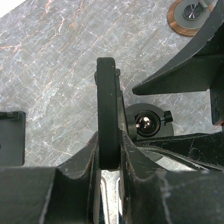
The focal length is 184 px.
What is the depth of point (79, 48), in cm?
39.9
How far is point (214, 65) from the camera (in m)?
0.144
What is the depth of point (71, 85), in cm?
38.5
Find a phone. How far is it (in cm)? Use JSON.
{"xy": [108, 102], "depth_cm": 11.1}
